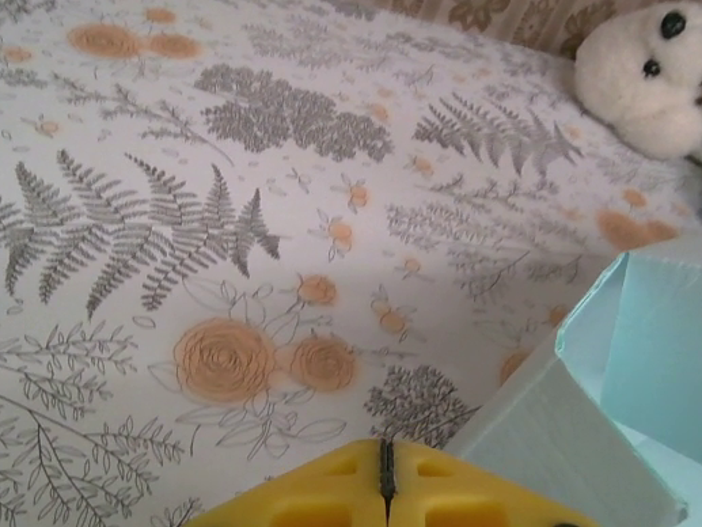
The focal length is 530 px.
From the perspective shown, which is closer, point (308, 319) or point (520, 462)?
point (520, 462)

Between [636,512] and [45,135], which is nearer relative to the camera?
[636,512]

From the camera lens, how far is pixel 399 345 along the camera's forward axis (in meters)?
0.25

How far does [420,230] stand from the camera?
305 millimetres

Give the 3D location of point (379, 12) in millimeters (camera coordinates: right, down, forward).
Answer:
(27, -232, 492)

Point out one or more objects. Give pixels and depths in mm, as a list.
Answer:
- box [678, 342]: 123 mm

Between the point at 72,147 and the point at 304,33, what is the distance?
0.22 meters

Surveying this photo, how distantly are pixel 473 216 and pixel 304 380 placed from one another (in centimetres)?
16.3

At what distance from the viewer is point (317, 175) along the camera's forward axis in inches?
12.25

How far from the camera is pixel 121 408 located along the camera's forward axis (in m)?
0.19

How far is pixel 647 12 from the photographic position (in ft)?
1.39

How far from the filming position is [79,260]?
0.754ft

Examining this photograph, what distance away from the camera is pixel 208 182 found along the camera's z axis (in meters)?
0.28

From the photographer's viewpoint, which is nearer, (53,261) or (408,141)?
(53,261)

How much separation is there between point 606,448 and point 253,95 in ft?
1.01

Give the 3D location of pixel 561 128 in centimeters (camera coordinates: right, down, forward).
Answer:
(18.1, -11.6, 44.7)

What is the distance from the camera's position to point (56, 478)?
0.17 metres

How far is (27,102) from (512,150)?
0.31 metres
